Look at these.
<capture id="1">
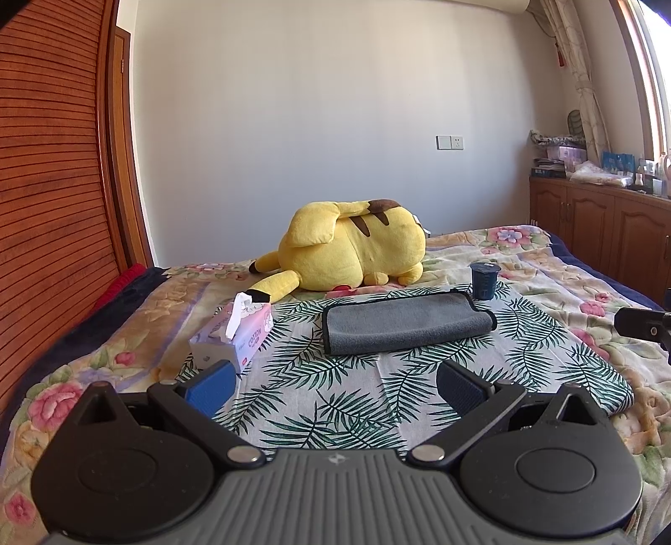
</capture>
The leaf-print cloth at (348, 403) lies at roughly thirty-seven centimetres from the camera.
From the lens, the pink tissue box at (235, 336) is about forty-four centimetres away.
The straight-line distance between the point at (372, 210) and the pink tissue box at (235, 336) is forty-nine centimetres.
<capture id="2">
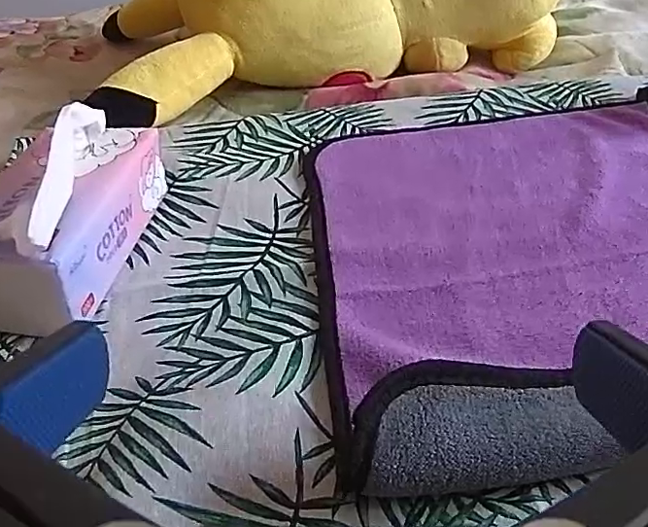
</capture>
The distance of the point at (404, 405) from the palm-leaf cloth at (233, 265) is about eighteen centimetres.
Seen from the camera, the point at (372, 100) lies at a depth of sixty-two centimetres.
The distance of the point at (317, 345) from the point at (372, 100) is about thirty-two centimetres.
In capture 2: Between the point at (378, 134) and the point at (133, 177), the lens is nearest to the point at (133, 177).
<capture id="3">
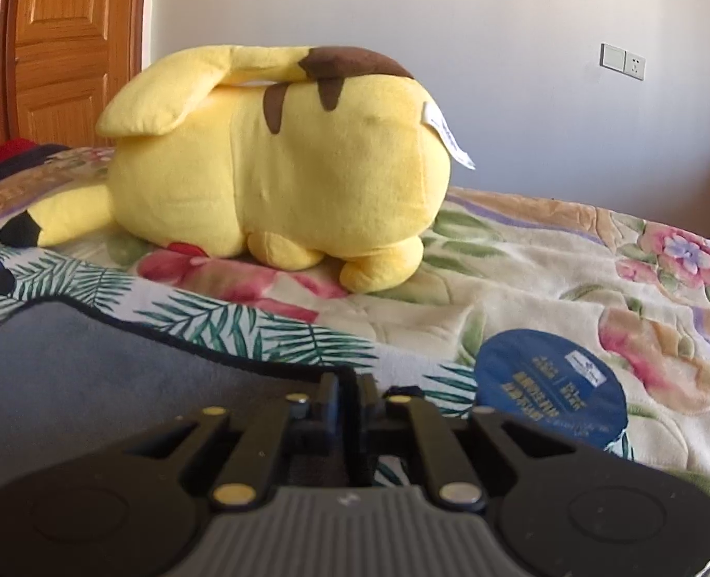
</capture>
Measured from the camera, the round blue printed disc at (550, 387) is thirteen centimetres away.
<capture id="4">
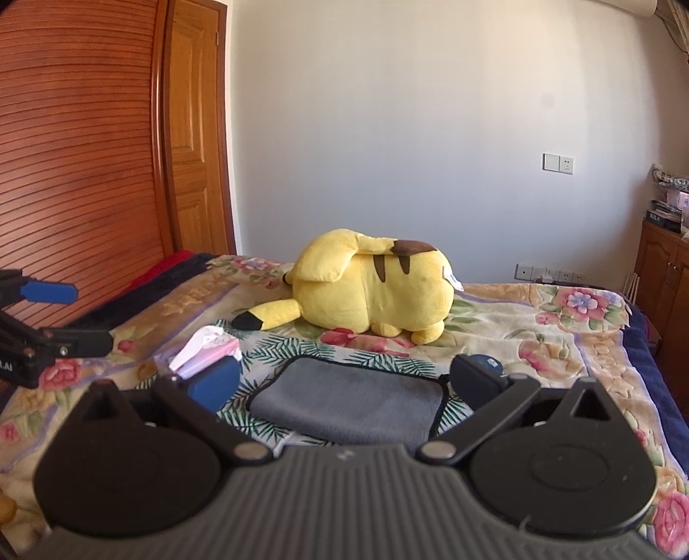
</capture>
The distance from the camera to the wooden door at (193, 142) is one hundred fifty-three centimetres.
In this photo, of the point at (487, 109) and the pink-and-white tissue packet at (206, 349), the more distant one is the point at (487, 109).
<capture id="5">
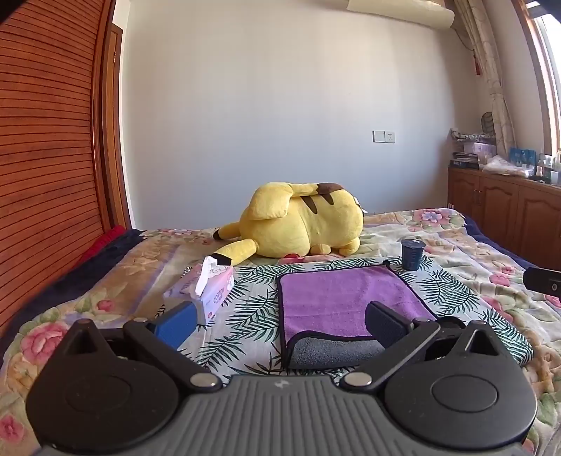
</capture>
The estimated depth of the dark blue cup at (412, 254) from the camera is fifty-eight centimetres.
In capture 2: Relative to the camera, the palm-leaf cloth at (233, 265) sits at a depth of forty-two centimetres.
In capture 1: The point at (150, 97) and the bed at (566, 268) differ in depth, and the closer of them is the bed at (566, 268).
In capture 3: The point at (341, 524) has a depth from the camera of five centimetres.
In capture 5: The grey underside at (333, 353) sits thirty-two centimetres from the camera.
